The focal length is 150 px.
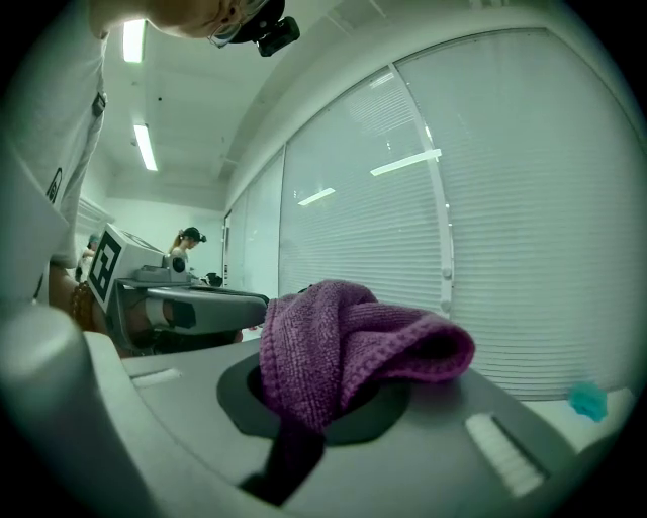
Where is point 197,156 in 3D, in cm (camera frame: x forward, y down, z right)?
(243.6, -209.0, -266.7)

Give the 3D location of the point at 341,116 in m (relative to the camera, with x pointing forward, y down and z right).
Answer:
(0.825, -0.919, 0.140)

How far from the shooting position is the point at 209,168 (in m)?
2.934

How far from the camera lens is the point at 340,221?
0.811 meters

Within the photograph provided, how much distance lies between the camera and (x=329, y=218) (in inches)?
34.33

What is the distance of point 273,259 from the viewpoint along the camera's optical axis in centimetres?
136.2

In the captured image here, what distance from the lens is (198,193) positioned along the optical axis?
311.7 centimetres

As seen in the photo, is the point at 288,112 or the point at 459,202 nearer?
the point at 459,202

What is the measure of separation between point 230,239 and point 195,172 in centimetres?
225.4

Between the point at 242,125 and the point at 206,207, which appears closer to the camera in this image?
the point at 242,125

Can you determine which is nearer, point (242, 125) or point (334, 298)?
point (334, 298)

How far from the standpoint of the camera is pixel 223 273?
331.4cm

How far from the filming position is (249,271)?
6.134 feet

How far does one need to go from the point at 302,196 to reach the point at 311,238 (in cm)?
34.1

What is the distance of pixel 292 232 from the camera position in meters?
1.146

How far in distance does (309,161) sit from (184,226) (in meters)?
3.685

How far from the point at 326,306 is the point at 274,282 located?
1335 mm

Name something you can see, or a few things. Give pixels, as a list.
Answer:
- purple cloth (349, 339)
